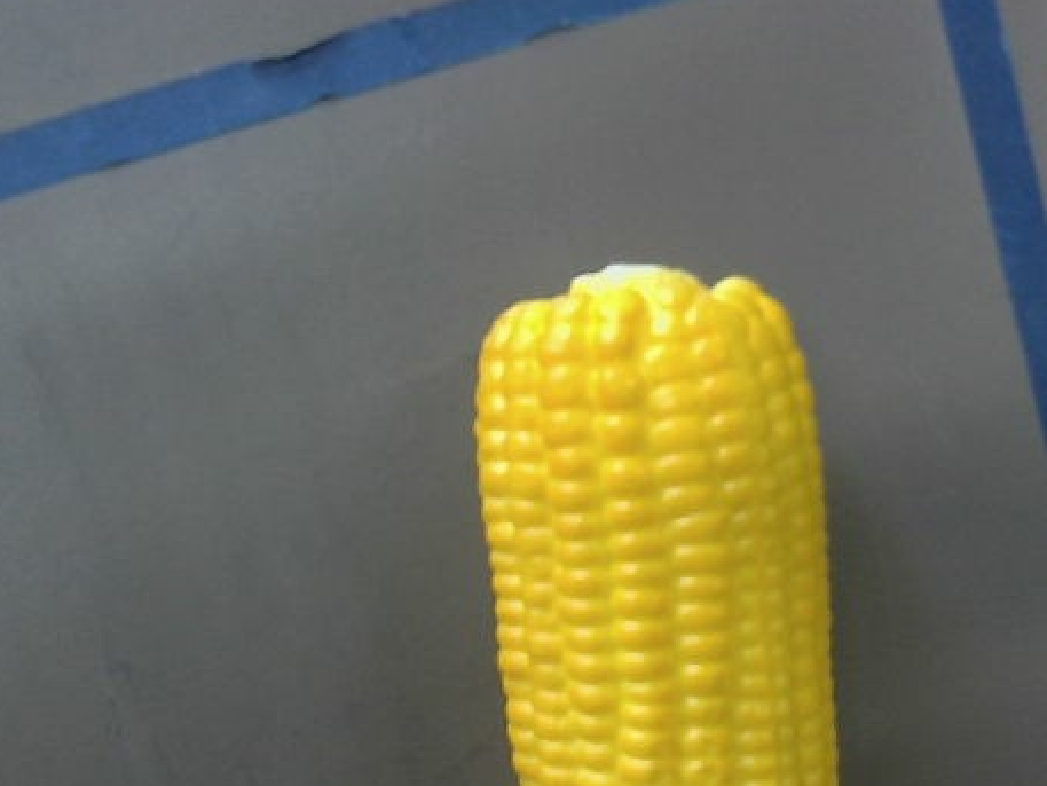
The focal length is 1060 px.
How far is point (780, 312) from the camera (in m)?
0.15
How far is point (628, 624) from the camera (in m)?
0.14
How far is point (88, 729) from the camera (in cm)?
18.5
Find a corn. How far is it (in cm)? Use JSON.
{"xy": [649, 436], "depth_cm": 14.1}
